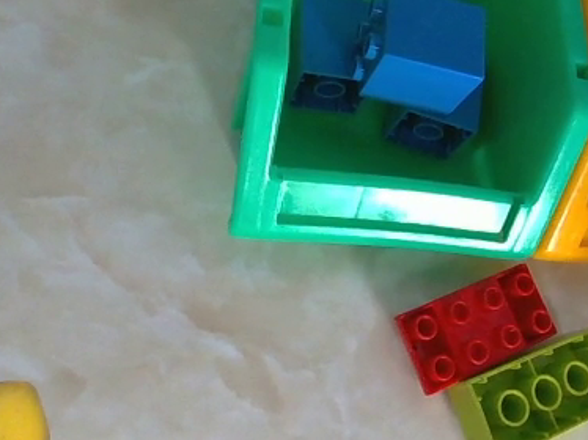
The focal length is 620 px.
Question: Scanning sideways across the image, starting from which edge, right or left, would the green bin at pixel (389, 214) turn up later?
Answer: left

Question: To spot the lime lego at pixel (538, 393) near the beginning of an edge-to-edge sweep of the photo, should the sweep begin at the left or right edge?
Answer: right

